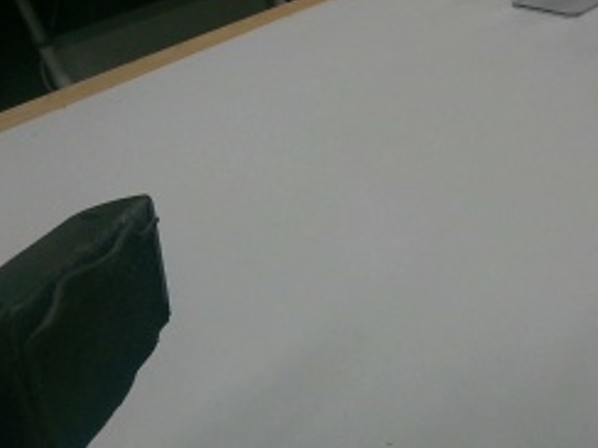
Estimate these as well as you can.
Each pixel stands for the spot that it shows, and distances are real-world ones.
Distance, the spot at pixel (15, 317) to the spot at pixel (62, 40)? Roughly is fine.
Looks like 1802mm.

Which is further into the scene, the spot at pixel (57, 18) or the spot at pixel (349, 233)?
The farther one is the spot at pixel (57, 18).

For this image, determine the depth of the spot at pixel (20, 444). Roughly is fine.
It's roughly 70mm from the lens.

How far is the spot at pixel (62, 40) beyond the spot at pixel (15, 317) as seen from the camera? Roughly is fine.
1594mm farther.

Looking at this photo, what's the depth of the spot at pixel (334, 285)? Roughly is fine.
Somewhere near 204mm.

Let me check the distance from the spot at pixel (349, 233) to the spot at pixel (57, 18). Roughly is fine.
It comes to 1708mm.

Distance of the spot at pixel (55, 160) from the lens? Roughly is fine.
Approximately 336mm.

